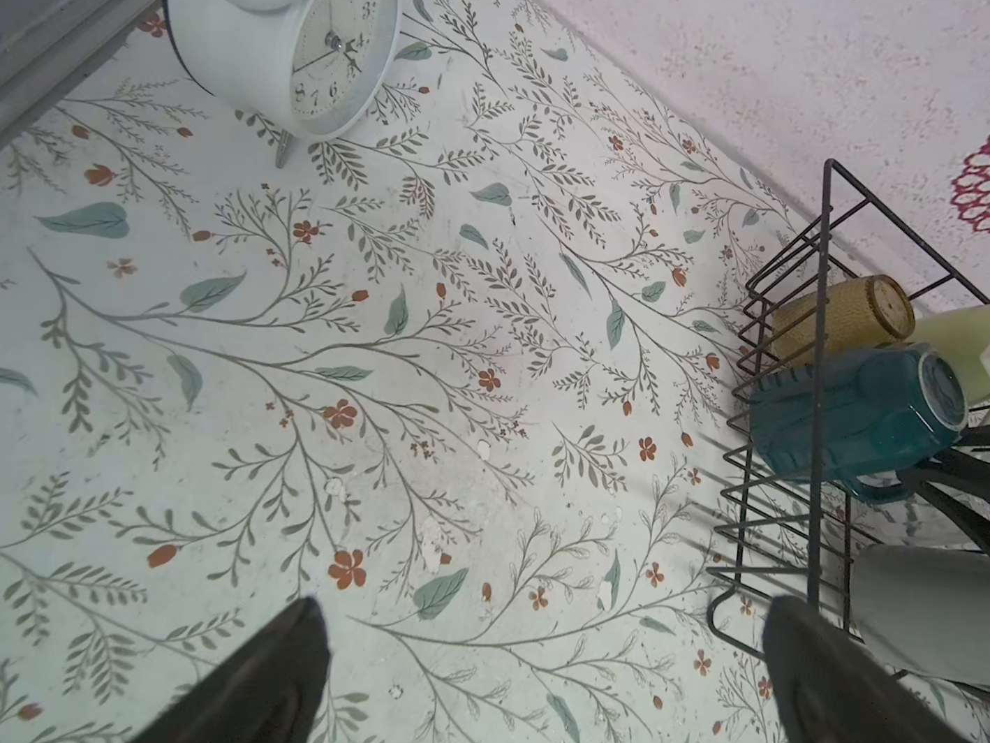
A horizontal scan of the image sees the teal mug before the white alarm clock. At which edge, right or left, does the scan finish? left
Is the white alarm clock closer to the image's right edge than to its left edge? no
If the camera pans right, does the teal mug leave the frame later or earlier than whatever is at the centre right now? later
